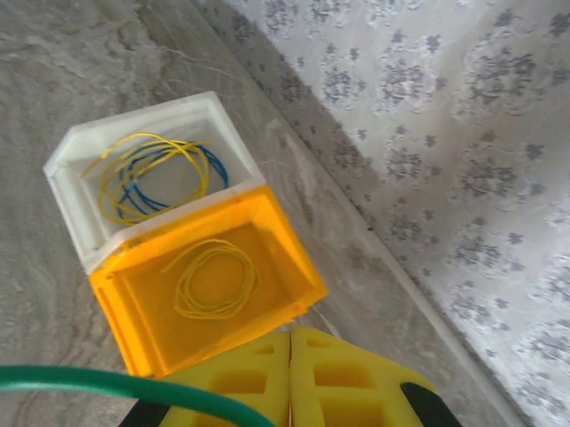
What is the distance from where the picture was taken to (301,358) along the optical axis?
0.07 m

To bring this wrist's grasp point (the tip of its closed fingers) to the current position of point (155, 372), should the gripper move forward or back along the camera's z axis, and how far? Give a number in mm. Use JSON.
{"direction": "forward", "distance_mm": 200}

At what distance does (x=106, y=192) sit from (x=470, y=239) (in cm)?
37.3

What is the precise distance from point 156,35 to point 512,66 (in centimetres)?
43.7

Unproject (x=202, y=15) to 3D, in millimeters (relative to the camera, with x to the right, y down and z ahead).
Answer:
(-126, -299, 520)

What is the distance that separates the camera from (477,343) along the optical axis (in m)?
0.42

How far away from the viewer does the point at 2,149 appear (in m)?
0.37

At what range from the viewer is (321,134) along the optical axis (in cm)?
45.5

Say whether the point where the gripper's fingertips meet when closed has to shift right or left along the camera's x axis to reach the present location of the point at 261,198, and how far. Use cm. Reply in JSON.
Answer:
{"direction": "left", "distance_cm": 2.5}

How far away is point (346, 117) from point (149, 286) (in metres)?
0.28

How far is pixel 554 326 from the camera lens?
1.060 feet

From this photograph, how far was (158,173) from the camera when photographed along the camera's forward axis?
0.39 m

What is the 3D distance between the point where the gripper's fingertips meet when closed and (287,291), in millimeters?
292

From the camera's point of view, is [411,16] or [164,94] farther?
[164,94]

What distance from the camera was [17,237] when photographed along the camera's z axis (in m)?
0.34

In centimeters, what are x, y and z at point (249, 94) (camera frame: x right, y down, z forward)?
(-5.0, -16.5, 47.9)

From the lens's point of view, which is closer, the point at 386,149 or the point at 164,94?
the point at 386,149

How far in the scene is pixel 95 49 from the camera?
44.5 centimetres

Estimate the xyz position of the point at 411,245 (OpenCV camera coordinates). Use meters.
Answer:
(0.153, 0.038, 0.422)

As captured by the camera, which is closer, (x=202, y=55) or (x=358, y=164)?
(x=358, y=164)

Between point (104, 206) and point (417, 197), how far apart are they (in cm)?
32.8

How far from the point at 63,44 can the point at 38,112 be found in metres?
0.11

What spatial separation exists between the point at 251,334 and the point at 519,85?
0.917ft

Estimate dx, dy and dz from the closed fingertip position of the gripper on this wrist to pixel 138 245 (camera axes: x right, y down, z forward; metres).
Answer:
(-0.124, -0.009, 0.196)

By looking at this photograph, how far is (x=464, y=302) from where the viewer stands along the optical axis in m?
0.40

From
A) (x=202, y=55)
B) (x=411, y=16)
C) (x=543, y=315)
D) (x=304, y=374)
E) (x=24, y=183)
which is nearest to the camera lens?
(x=304, y=374)

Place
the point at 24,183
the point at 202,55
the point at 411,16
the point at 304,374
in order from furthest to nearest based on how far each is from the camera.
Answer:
the point at 202,55 → the point at 24,183 → the point at 411,16 → the point at 304,374
